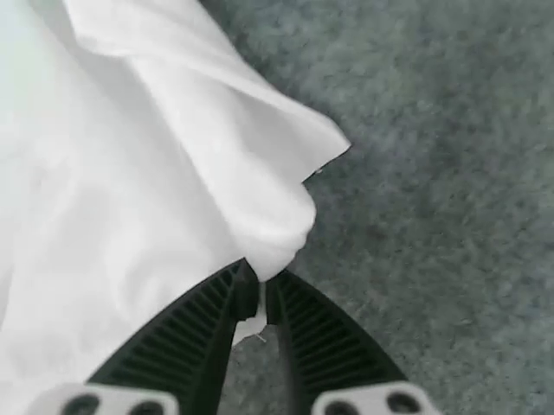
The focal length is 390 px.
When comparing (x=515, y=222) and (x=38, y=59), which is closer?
(x=38, y=59)

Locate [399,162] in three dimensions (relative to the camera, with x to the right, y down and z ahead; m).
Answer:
(0.051, -0.020, 0.174)

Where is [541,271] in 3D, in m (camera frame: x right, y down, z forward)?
(0.130, 0.032, 0.199)

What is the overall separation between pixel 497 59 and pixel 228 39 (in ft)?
0.389

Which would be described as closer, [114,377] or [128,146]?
[114,377]

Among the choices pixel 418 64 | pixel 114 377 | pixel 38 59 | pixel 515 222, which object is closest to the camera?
pixel 114 377

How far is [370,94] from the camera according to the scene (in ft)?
0.548

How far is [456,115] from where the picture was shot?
0.175 m

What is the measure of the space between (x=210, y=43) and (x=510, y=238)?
0.164 metres

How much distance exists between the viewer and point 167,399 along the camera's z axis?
73 mm

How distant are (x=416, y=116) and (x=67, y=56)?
0.140 metres

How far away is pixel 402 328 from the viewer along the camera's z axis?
0.623 ft

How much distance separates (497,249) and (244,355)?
0.132 metres

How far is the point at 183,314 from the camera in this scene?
0.102 m

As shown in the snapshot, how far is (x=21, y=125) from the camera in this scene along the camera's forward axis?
0.141 meters

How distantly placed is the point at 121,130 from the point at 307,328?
0.331 feet

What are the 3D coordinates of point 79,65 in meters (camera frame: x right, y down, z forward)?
(-0.073, -0.051, 0.140)

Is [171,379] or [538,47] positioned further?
[538,47]

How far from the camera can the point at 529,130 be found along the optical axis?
183 millimetres

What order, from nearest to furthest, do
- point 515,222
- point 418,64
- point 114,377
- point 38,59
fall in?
point 114,377, point 38,59, point 418,64, point 515,222

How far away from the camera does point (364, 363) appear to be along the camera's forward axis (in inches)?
3.45

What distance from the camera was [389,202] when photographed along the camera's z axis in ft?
0.579
